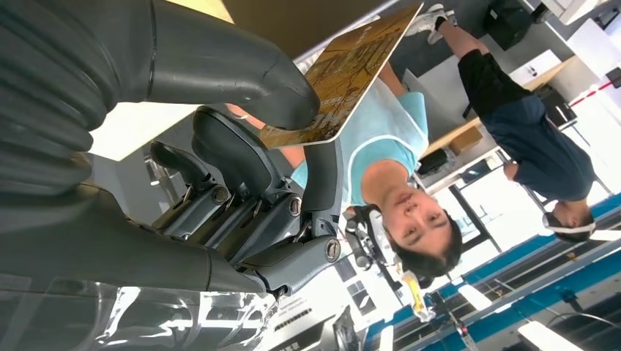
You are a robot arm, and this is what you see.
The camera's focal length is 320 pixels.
The distance between the lens and the spot at [476, 154] is 2.76 m.
The spot at [530, 167] and the spot at [118, 145] differ in depth, and the closer of them is the spot at [118, 145].
The spot at [313, 31] has a depth from the camera of 0.26 m.
In camera coordinates, the spot at [165, 118] has a depth of 0.60 m.
The image puts the spot at [489, 88] at a depth of 1.99 m.
